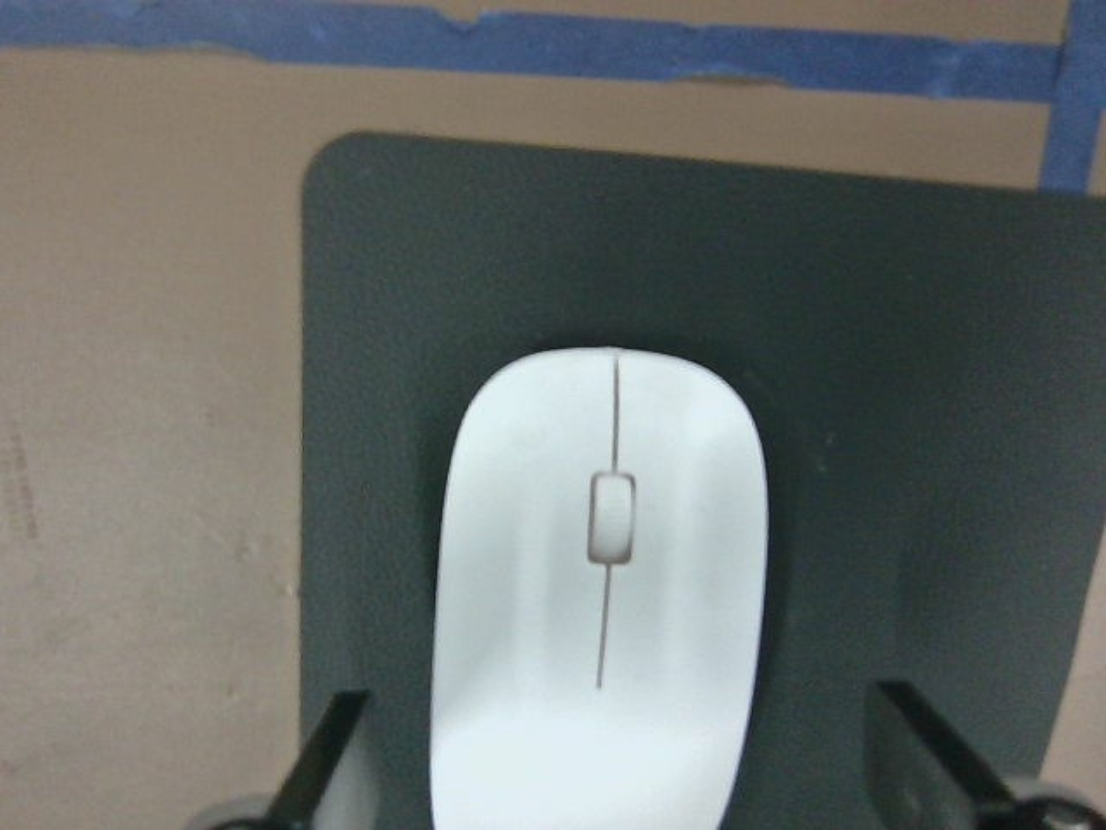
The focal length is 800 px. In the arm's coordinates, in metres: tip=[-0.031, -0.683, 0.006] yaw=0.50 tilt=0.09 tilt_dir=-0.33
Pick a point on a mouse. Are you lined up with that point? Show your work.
Mouse: at (605, 552)
Spot straight below the gripper: (615, 704)
Error right in the picture: about -0.004 m
Error up in the picture: about 0.037 m
Picture right, in the arm's axes = (cos(yaw), sin(yaw)) = (cos(0.50), sin(0.50)) = (0.878, 0.479)
Picture up, in the arm's axes = (-sin(yaw), cos(yaw)) = (-0.479, 0.878)
Move = error right * picture right + error up * picture up = -0.004 * (0.878, 0.479) + 0.037 * (-0.479, 0.878) = (-0.021, 0.031) m
New position = tip + move = (-0.031, -0.683) + (-0.021, 0.031) = (-0.052, -0.652) m
Distance to move = sqrt((-0.021)^2 + 0.031^2) = 0.037 m
Lined up (within 0.02 m)? 0.037 >= 0.02, so no
